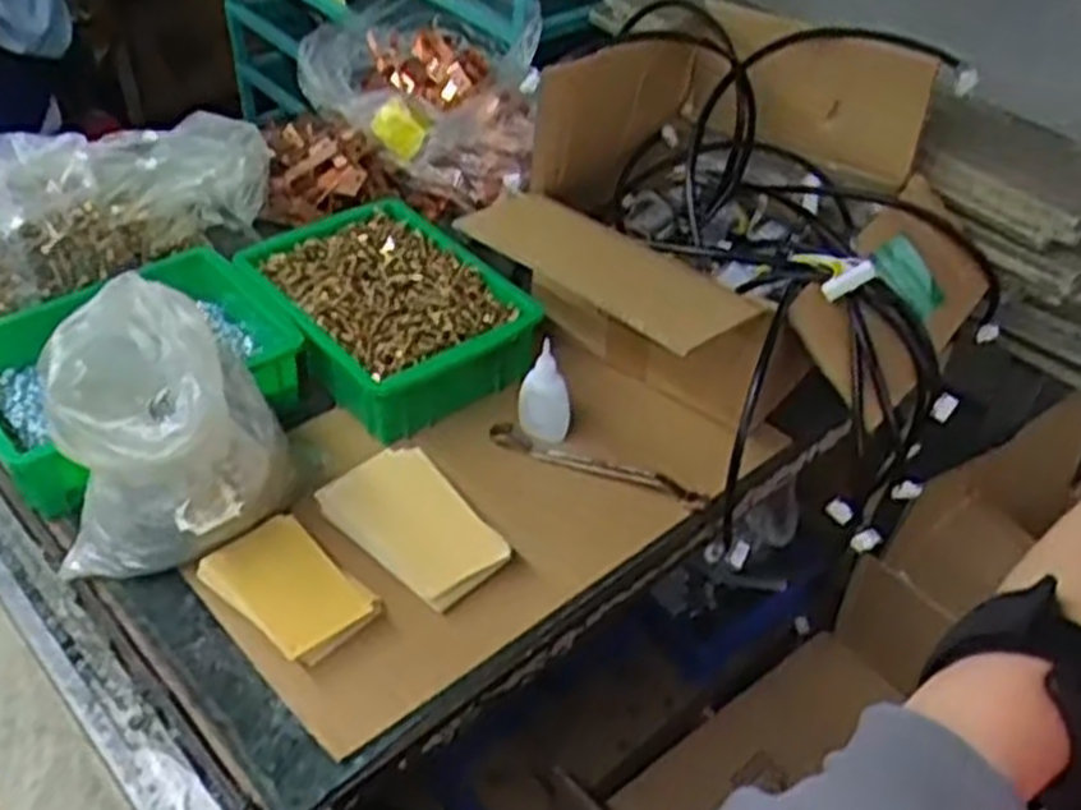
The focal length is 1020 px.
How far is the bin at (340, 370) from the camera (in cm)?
92.3
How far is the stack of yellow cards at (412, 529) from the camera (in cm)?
76.2
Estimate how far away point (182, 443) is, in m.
0.640
